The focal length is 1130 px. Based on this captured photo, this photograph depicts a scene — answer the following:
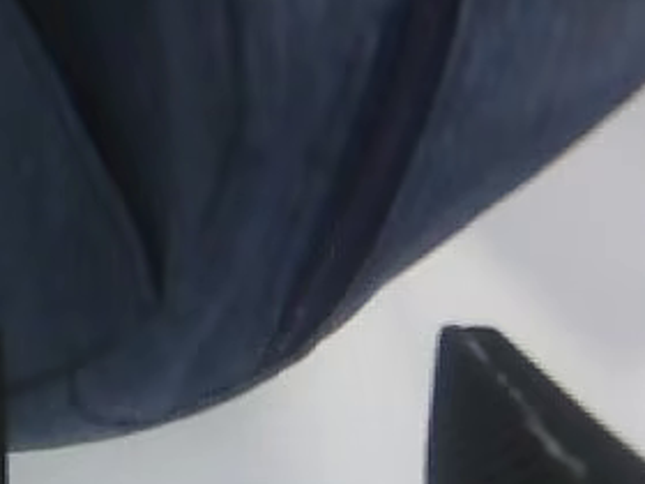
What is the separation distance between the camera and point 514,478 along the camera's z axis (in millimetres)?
98

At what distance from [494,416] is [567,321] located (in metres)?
0.336

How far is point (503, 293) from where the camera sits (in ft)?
1.369

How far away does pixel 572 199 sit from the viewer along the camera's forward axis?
0.451m

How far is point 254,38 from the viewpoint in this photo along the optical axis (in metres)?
0.152

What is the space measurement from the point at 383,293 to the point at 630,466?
29.5 centimetres

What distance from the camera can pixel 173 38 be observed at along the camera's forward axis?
157 millimetres

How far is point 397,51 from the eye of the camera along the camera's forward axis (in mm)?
162

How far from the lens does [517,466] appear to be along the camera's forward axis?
97mm

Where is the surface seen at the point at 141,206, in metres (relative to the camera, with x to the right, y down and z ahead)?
(-0.028, -0.005, 0.178)

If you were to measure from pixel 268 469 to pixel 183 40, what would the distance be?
0.701 feet

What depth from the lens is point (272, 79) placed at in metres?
0.156

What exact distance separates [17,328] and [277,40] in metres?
0.093

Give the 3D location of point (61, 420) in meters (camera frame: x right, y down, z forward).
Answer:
(-0.049, 0.034, 0.215)

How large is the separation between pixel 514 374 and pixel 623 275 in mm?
357

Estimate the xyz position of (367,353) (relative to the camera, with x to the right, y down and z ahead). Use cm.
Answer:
(1.4, 3.6, 37.8)

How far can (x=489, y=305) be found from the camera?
1.353 ft
